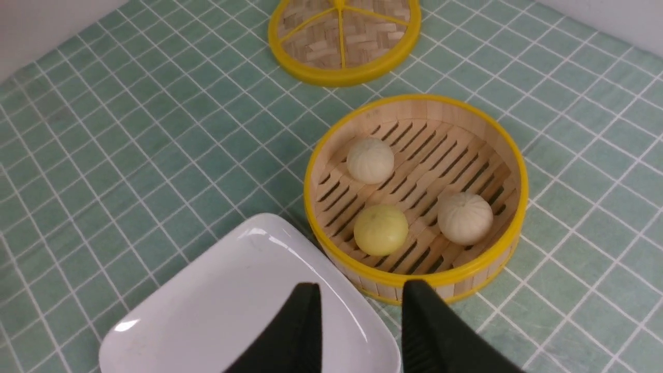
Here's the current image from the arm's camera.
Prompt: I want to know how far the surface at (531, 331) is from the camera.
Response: 44.0 centimeters

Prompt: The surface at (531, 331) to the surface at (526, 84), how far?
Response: 31.4 centimeters

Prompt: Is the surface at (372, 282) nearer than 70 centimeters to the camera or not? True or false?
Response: True

